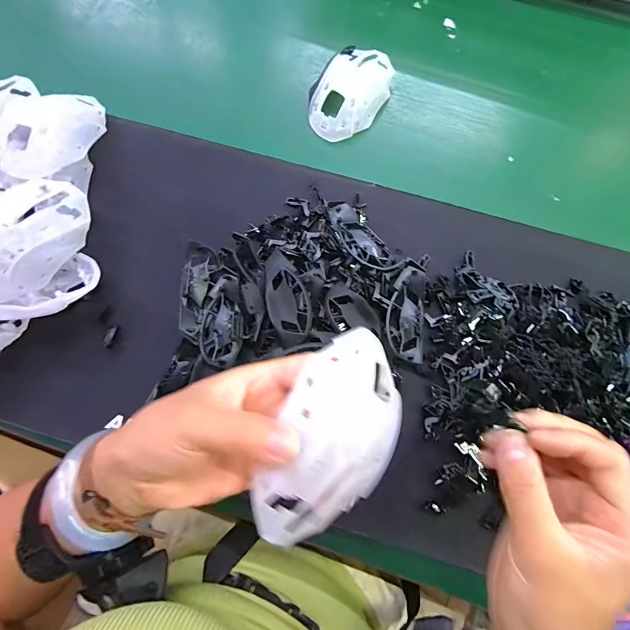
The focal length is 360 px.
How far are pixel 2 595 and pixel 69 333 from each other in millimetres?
183

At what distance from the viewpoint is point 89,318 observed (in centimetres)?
32.9

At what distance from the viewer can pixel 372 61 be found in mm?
357

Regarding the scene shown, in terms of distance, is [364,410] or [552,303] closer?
[364,410]

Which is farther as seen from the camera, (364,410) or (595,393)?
(595,393)

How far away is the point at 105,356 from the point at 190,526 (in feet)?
0.673

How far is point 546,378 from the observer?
0.279 meters

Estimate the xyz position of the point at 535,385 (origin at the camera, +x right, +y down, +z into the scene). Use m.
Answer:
(0.181, 0.056, 0.283)

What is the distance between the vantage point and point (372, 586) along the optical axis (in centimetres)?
37.9

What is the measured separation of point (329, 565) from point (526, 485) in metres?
0.271

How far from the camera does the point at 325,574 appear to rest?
1.185 feet

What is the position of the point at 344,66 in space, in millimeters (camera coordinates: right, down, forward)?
(32, -255, 350)

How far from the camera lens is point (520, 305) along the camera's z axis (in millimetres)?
305

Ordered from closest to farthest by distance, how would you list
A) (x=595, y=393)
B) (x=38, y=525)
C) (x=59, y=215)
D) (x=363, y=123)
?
(x=38, y=525) < (x=595, y=393) < (x=59, y=215) < (x=363, y=123)

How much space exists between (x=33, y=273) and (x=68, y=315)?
43 mm

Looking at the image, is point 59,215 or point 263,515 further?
point 59,215

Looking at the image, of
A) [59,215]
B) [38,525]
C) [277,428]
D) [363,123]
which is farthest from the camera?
[363,123]

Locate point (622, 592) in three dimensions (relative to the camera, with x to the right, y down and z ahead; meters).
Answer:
(0.144, 0.129, 0.165)

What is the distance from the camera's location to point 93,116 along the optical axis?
355 millimetres

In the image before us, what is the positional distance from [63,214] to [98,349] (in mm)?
118

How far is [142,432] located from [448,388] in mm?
226

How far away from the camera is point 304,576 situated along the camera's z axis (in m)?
0.346

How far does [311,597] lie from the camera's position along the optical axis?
0.329 m
